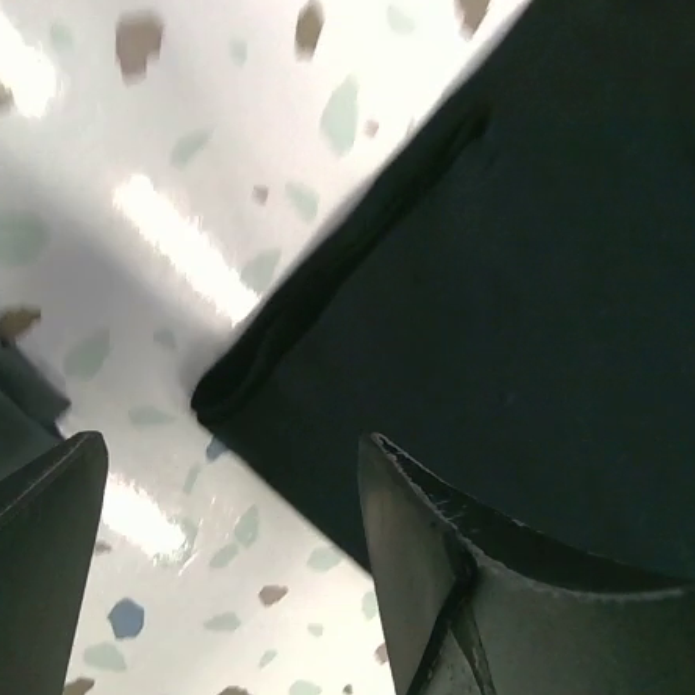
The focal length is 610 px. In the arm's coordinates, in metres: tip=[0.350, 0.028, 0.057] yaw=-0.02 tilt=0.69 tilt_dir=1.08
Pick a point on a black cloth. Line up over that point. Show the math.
Black cloth: pixel (526, 309)
Spot straight below the gripper: (183, 391)
Offset right in the picture ≈ 0.133 m
Offset up in the picture ≈ 0.019 m
Picture right, in the arm's axes = (cos(yaw), sin(yaw)) = (cos(-0.02), sin(-0.02)) = (1.000, -0.020)
Picture up, in the arm's axes = (-sin(yaw), cos(yaw)) = (0.020, 1.000)
Move = offset right * picture right + offset up * picture up = 0.133 * (1.000, -0.020) + 0.019 * (0.020, 1.000) = (0.133, 0.016) m
New position = tip + move = (0.350, 0.028) + (0.133, 0.016) = (0.483, 0.044) m
Distance to move = sqrt(0.133^2 + 0.016^2) = 0.134 m
Lined up before moving (within 0.02 m)? 0.134 >= 0.02, so no
